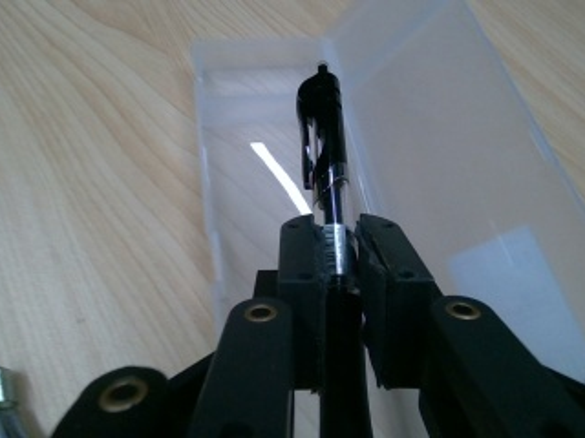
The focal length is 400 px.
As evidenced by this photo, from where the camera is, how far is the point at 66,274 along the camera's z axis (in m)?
0.169

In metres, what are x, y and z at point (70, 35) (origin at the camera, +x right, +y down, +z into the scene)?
(-0.130, -0.108, 0.234)

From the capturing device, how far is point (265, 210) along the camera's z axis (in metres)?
0.193

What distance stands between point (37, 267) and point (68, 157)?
0.057 m

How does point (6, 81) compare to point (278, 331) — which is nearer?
point (278, 331)

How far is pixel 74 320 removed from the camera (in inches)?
6.34

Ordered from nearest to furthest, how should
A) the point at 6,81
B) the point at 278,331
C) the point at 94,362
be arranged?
the point at 278,331
the point at 94,362
the point at 6,81

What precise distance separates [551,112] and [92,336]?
284 mm

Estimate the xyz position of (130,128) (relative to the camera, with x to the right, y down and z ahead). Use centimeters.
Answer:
(-8.4, -4.7, 20.8)

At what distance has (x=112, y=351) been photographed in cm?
15.7

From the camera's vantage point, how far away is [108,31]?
0.239 m

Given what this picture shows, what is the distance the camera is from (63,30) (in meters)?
0.235

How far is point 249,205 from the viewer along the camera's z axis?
0.193 metres

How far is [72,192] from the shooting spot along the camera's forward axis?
187 mm

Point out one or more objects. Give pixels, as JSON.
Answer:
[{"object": "black pen", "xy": [322, 137]}, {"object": "clear plastic case", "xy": [282, 183]}]

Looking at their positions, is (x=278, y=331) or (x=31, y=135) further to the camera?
(x=31, y=135)

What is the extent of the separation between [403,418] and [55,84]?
0.237 metres
